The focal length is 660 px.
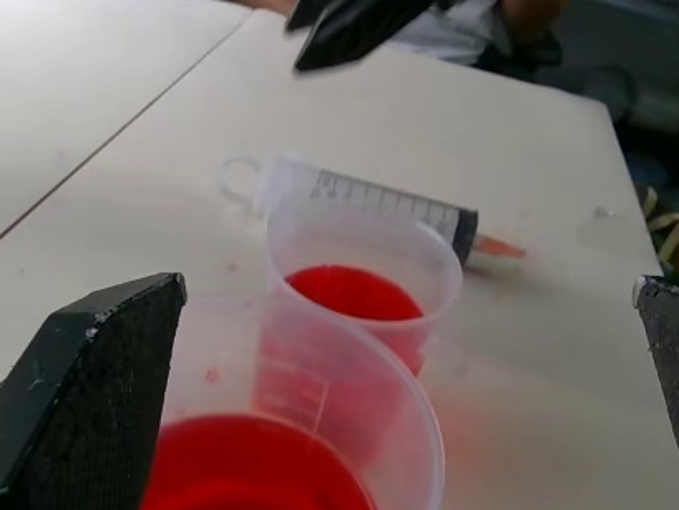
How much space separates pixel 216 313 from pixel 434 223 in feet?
0.67

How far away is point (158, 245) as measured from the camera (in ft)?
1.18

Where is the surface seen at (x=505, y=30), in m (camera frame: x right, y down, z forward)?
(0.280, -0.379, 1.093)

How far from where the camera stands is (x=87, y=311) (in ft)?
0.25

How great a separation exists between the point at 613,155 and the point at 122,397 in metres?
0.59

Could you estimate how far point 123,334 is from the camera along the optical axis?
3.10 inches

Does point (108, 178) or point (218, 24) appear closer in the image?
point (108, 178)

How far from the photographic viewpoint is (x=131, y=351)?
0.268 ft

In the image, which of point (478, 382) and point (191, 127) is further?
point (191, 127)

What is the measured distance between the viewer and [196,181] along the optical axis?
414 millimetres

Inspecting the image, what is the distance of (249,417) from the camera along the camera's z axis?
207mm

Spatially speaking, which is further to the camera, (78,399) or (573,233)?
(573,233)

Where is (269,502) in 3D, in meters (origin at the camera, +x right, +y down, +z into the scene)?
(-0.023, 0.083, 0.220)

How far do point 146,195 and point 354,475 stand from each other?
0.25 meters

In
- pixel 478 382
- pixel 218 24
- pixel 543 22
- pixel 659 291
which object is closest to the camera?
pixel 659 291

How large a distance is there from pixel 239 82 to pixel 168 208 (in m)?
0.20

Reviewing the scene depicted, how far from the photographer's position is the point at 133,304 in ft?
0.27

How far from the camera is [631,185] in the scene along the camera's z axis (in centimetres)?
54.2

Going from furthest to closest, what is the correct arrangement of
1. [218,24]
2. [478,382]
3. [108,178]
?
[218,24] > [108,178] > [478,382]

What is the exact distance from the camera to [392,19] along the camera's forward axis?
0.29 m

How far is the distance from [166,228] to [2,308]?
0.10m

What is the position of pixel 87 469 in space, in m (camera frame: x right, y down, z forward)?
(-0.026, 0.022, 0.068)

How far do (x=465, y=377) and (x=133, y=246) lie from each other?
18.7 cm
